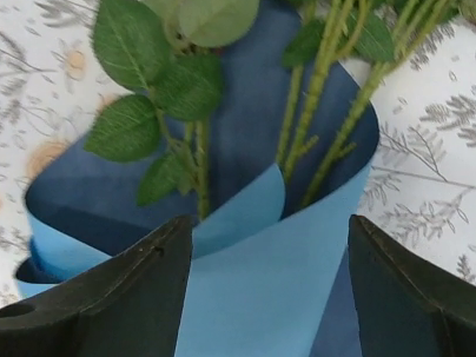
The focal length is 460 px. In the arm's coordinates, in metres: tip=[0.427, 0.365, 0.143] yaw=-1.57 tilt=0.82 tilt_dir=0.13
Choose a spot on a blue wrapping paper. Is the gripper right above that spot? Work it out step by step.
Blue wrapping paper: pixel (265, 268)
Going straight down, the gripper lands at: (300, 187)
Error right in the picture: about -0.008 m
Error up in the picture: about -0.025 m
Picture right, in the arm's axes = (cos(yaw), sin(yaw)) = (cos(-1.57), sin(-1.57)) = (0.001, -1.000)
Picture up, in the arm's axes = (-sin(yaw), cos(yaw)) = (1.000, 0.001)
Move = error right * picture right + error up * picture up = -0.008 * (0.001, -1.000) + (-0.025) * (1.000, 0.001) = (-0.025, 0.008) m
New position = tip + move = (0.427, 0.365) + (-0.025, 0.008) = (0.402, 0.373) m
Length of the move = sqrt((-0.025)^2 + 0.008^2) = 0.026 m
Lined up (within 0.02 m)? 0.026 >= 0.02, so no
